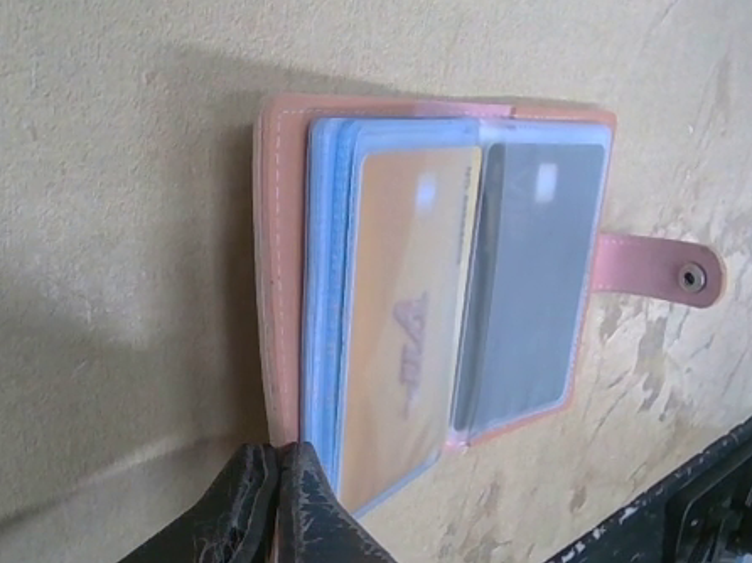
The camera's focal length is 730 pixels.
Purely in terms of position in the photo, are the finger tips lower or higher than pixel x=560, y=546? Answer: Higher.
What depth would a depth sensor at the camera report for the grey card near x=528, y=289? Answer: 21.5 centimetres.
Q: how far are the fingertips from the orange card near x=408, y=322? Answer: 4.8 centimetres.
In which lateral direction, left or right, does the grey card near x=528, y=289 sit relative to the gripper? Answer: Right.
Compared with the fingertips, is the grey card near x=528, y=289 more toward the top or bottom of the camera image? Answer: Top.
